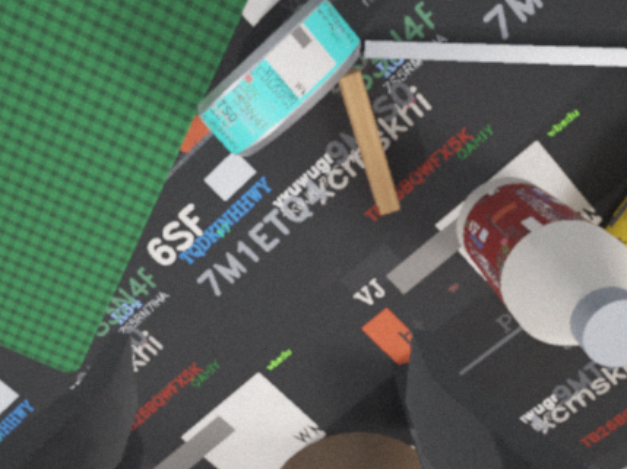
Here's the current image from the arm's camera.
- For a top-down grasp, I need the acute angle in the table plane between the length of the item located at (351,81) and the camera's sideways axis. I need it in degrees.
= 72
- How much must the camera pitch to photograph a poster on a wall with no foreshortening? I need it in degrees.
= 71
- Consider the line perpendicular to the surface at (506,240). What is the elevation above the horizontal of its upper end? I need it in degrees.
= 0
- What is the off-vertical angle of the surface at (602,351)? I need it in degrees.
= 90
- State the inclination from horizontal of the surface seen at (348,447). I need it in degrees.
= 89
